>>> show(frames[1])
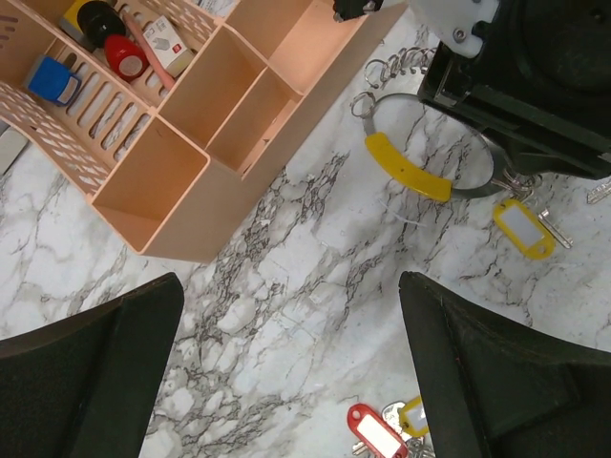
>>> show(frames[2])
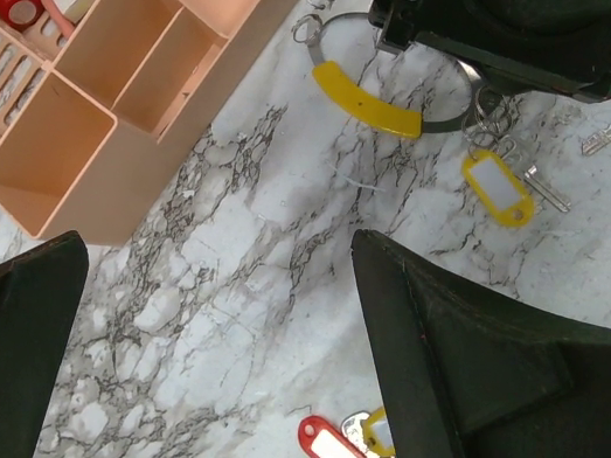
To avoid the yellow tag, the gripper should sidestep left.
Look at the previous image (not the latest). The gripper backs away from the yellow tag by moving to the left.
